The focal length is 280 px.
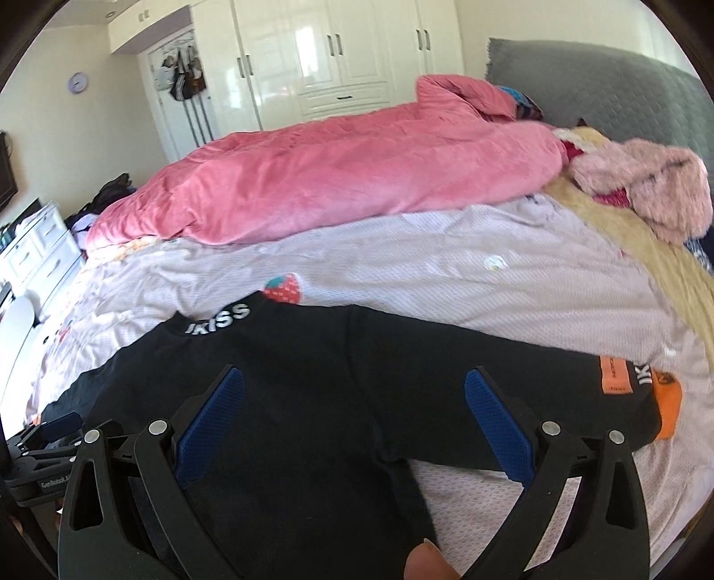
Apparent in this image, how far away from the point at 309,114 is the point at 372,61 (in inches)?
30.54

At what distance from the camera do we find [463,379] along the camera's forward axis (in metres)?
0.223

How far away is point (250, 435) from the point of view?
0.210 meters

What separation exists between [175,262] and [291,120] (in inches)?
88.87

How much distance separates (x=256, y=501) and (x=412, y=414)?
0.151 metres

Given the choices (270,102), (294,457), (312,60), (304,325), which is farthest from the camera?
(270,102)

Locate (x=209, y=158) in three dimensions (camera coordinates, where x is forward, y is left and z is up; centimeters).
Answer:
(111.5, 73.4, 68.1)

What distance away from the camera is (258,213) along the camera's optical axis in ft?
1.345

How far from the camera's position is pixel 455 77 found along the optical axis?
754mm

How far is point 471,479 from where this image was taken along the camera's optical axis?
16.0cm

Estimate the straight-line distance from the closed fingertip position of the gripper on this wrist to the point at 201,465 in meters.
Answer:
0.084

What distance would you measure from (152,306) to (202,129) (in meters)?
3.159

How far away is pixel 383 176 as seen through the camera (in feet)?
1.240

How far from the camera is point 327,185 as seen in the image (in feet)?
1.250

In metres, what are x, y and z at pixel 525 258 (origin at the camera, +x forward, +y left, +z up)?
(0.320, -0.233, 0.049)

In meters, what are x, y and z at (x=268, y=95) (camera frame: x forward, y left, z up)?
(1.889, 0.775, 1.780)

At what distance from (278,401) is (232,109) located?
2.680 metres

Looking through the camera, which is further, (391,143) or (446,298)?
(391,143)

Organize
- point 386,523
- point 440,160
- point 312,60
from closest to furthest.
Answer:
point 386,523 → point 440,160 → point 312,60

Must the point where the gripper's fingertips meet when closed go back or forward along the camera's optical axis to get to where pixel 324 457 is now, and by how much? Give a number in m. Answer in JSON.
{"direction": "forward", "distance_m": 0.060}

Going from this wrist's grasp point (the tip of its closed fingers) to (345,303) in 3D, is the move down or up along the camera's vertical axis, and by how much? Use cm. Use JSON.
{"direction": "up", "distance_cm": 2.6}

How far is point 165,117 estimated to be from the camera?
7.047 ft

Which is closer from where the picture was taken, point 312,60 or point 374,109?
point 312,60

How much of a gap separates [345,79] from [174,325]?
249.9 cm

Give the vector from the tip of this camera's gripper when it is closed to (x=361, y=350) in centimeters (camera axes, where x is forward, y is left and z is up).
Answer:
(13.5, -0.6, -1.8)

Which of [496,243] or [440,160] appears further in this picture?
[440,160]

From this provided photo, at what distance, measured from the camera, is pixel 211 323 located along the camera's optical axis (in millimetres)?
312
